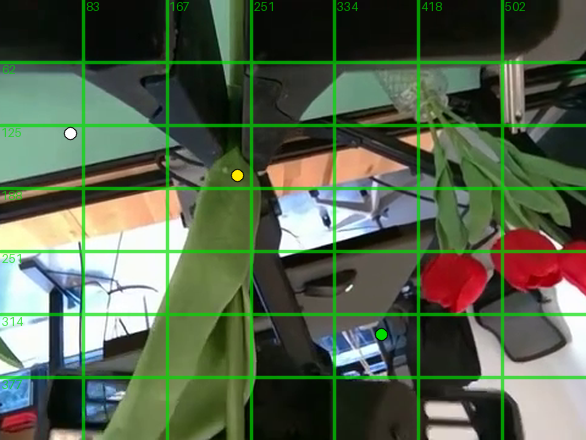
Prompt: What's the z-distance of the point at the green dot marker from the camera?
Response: 7.1ft

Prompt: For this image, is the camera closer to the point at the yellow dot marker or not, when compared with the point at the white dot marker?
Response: Yes

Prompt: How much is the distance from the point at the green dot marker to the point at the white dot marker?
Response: 6.6ft

